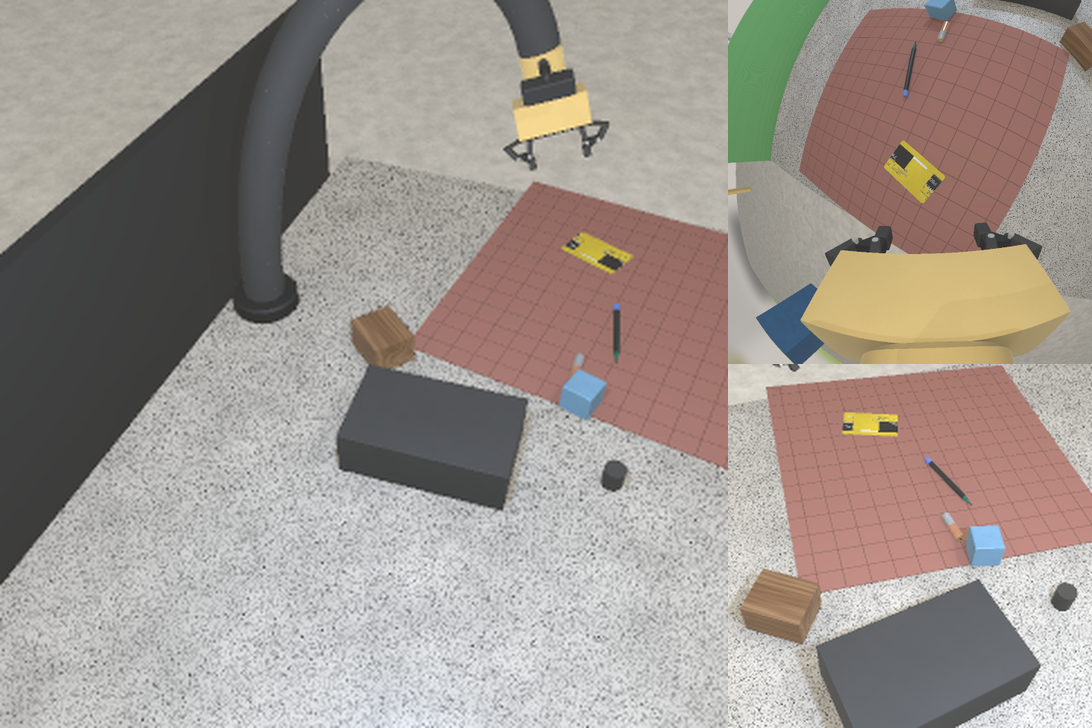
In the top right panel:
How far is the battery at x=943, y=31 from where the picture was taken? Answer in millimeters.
207mm
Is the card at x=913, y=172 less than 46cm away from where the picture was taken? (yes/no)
Yes
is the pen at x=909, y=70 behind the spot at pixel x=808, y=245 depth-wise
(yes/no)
No
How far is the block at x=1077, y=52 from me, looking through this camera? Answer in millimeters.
121mm
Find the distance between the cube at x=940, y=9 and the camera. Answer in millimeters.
182mm
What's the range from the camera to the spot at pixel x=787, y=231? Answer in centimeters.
161.1cm
